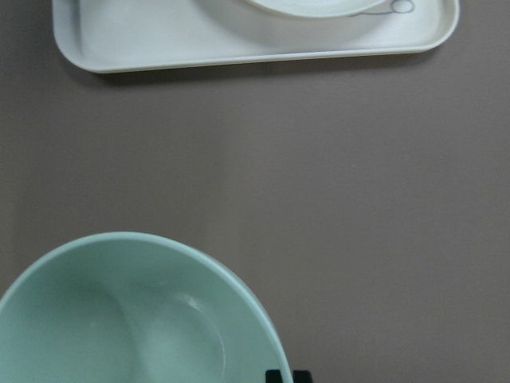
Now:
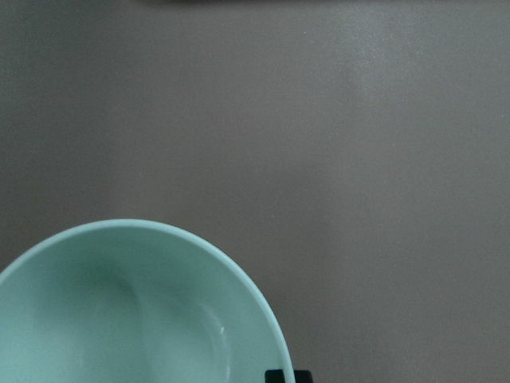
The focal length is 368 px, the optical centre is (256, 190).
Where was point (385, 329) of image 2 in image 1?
[271, 320]
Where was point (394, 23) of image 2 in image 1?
[279, 94]
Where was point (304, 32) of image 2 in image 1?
[211, 103]
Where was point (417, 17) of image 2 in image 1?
[297, 89]
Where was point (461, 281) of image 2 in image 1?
[325, 284]
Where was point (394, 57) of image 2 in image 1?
[278, 121]
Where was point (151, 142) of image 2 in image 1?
[99, 192]
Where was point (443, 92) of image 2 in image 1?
[315, 146]
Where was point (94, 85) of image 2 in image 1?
[54, 151]
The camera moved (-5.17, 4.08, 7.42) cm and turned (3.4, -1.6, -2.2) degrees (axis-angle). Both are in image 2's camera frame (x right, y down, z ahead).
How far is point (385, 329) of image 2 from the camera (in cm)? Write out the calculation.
Match in image 1: (271, 320)
Lens distortion: small
Corrected for the turn = (271, 320) rotated by (-3.4, 1.6, 2.2) degrees = (276, 346)
Parallax in x = 276 - 385 = -109 px
Pixels from centre = 276 - 256 = 20 px
Depth = (focal length * move right - pixels from centre * move ahead) / parallax = (368 * (-5.17) - 20 * 7.42) / (-109) = (-1902.56 - 148.4) / (-109) = -2050.96 / (-109) = 18.8 cm
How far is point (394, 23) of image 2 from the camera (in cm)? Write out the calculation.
Match in image 1: (279, 94)
Lens distortion: small
Corrected for the turn = (279, 94) rotated by (-3.4, 1.6, 2.2) degrees = (292, 118)
Parallax in x = 292 - 394 = -102 px
Pixels from centre = 292 - 256 = 36 px
Depth = (focal length * move right - pixels from centre * move ahead) / parallax = (368 * (-5.17) - 36 * 7.42) / (-102) = (-1902.56 - 267.12) / (-102) = -2169.68 / (-102) = 21.3 cm
